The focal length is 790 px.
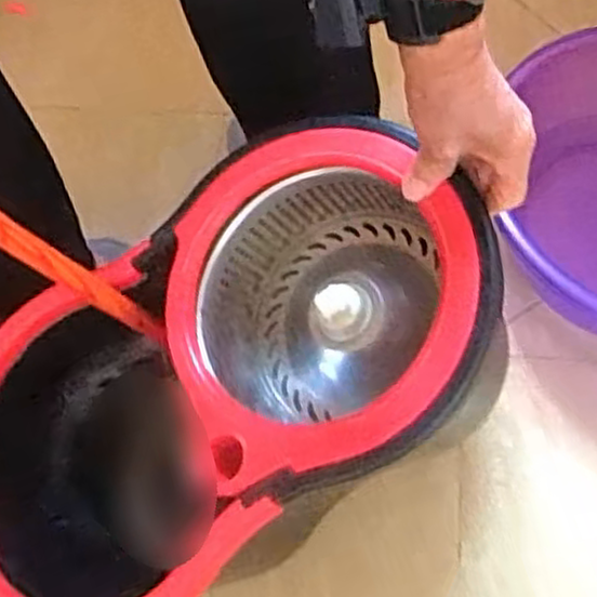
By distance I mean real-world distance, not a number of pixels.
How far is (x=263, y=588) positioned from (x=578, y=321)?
39.5cm

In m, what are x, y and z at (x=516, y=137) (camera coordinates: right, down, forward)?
(0.133, -0.098, 0.465)

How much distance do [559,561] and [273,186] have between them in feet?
1.440

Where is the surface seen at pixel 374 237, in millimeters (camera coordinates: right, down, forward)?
(65, -52, 653)

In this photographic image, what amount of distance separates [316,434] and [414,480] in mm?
306

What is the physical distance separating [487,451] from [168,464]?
30.5cm

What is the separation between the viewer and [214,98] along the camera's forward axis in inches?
38.91

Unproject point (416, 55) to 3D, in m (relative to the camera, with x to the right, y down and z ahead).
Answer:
(0.067, -0.137, 0.430)

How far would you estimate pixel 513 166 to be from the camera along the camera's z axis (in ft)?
1.564

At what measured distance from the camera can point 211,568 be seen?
537 mm

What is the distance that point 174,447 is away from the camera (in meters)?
0.748

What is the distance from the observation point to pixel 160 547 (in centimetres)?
72.5

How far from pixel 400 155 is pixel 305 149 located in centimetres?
7.4

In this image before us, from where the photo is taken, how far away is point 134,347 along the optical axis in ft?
2.387

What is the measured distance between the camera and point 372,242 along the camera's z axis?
654mm

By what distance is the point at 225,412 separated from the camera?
1.752ft

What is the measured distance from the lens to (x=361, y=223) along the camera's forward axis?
659mm
